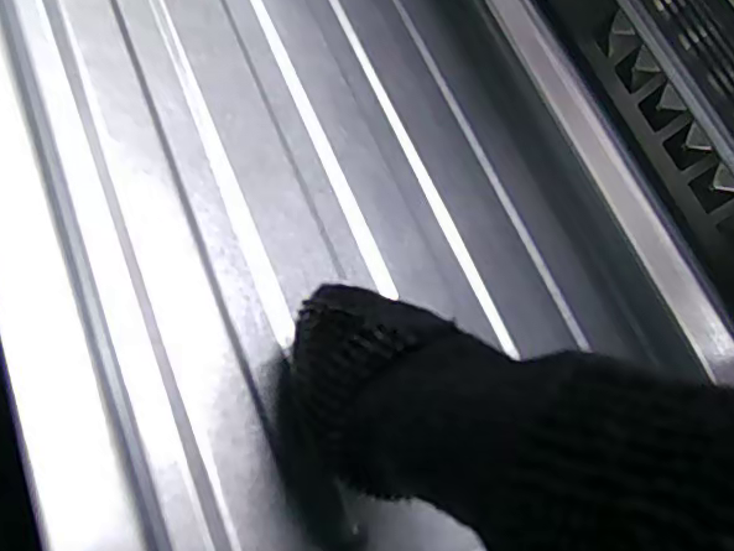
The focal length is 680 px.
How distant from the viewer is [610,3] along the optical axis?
292 millimetres

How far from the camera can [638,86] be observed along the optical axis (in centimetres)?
28.7

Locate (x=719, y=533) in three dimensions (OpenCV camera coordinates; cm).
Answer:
(3.0, 2.2, 5.6)

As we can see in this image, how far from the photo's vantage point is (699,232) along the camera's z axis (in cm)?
27.1

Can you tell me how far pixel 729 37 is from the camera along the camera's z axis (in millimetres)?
267

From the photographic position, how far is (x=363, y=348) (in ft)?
0.32

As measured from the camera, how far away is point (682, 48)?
276 mm

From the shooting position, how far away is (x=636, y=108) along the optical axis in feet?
0.94

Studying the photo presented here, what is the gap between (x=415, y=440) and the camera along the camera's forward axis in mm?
84

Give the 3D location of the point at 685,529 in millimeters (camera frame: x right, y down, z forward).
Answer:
(28, 22, 58)

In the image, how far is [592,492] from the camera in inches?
2.54
